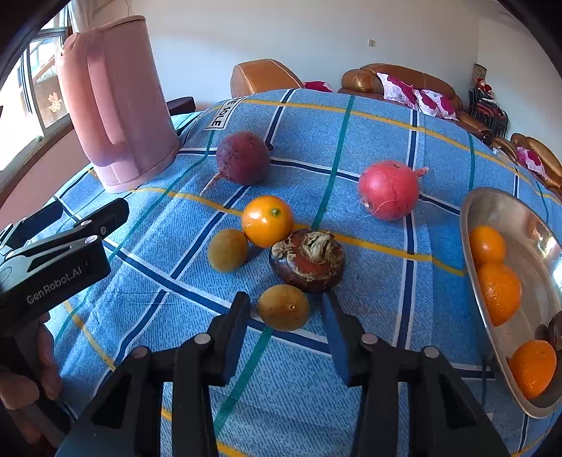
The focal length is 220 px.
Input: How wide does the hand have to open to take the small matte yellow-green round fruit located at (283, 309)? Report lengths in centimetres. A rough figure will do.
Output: 3 cm
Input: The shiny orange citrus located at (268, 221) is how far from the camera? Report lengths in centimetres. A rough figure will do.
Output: 13 cm
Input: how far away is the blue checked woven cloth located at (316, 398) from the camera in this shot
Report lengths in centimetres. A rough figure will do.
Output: 9 cm
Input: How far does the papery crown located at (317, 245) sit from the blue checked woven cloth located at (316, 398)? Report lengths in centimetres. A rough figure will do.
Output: 9 cm
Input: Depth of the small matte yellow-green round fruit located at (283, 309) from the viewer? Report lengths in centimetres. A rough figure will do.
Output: 11 cm
